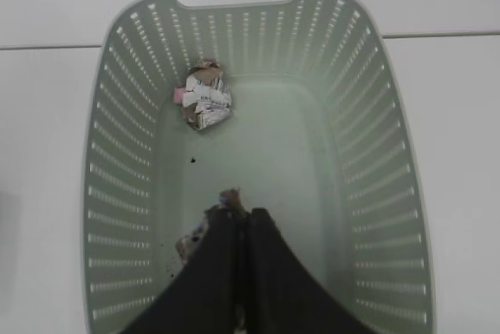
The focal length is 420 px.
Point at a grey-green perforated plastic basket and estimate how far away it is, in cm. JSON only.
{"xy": [314, 148], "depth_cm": 29.9}
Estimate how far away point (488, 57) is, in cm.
32.2
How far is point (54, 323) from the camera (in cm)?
26.4
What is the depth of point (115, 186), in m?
0.24
